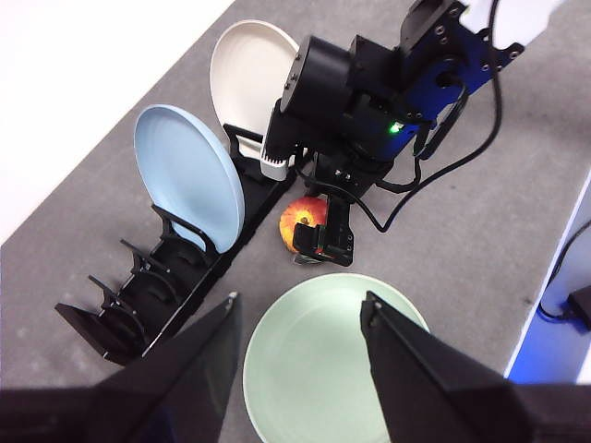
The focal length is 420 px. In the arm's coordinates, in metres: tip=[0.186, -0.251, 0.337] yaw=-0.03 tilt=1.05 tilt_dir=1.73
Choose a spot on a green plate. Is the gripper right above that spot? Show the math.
Green plate: pixel (328, 361)
Spot straight below the gripper: below the picture
Gap right in the picture ≈ -0.078 m
Gap up in the picture ≈ 0.101 m
Picture right, in the arm's axes = (cos(yaw), sin(yaw)) = (cos(-0.03), sin(-0.03)) = (1.000, -0.030)
Picture up, in the arm's axes = (-sin(yaw), cos(yaw)) = (0.030, 1.000)
Move = gap right * picture right + gap up * picture up = -0.078 * (1.000, -0.030) + 0.101 * (0.030, 1.000) = (-0.075, 0.103) m
Goal = tip + move = (0.186, -0.251) + (-0.075, 0.103) = (0.111, -0.148) m
Length of the move = sqrt((-0.075)^2 + 0.103^2) = 0.127 m
Lined up (within 0.02 m)? 0.127 >= 0.02, so no
